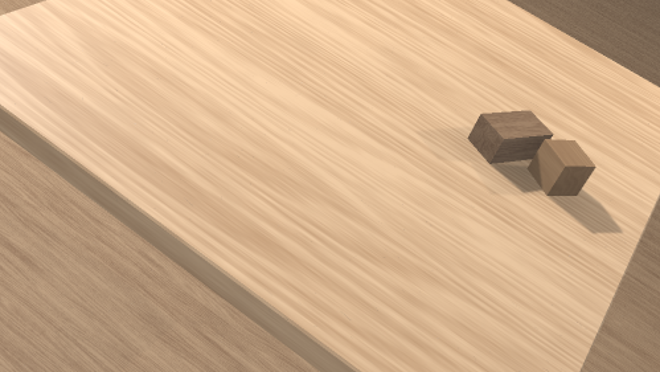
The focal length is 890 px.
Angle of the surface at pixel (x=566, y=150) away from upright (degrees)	90 deg
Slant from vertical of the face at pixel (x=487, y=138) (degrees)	0 deg
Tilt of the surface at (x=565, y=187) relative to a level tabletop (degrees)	90 deg
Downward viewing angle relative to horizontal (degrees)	37 deg
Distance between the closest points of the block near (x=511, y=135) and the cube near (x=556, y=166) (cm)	1.4 centimeters
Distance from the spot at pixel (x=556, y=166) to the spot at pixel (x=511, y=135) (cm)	6.3 centimeters
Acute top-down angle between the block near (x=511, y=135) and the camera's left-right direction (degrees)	30 deg
